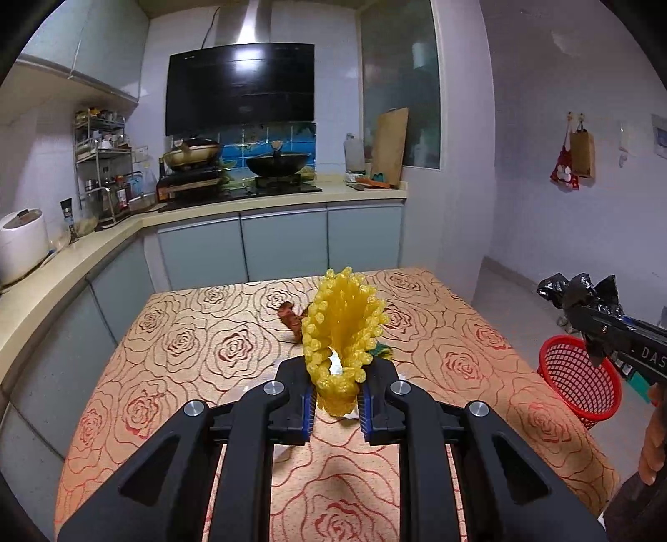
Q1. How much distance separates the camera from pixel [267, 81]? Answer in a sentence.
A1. From the look of it, pixel [267, 81] is 42.1 inches from the camera.

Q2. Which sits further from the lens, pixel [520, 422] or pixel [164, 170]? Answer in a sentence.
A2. Of pixel [164, 170] and pixel [520, 422], the camera is farther from pixel [164, 170].

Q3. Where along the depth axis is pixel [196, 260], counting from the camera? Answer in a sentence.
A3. From the lens, pixel [196, 260] is about 37.5 inches away.

